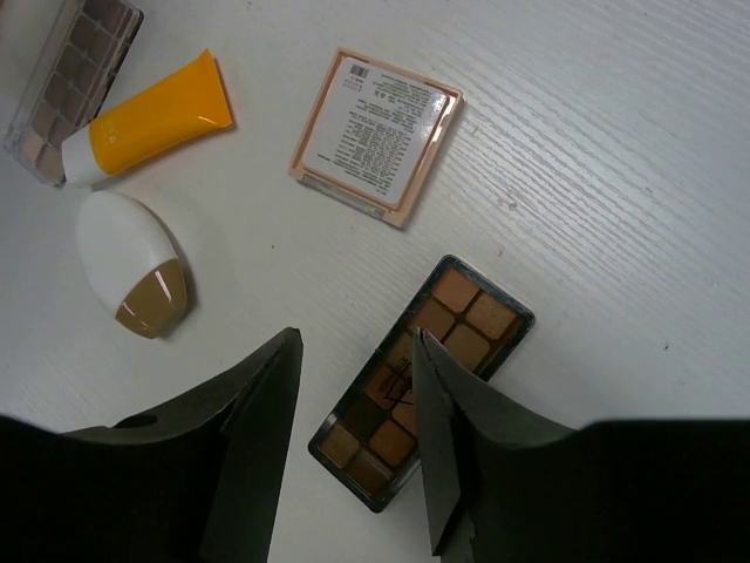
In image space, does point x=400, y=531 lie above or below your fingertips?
Below
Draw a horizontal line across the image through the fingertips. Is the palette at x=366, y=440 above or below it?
Below
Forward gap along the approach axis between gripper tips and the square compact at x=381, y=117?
12.5 centimeters
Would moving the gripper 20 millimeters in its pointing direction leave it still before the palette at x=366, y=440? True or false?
False
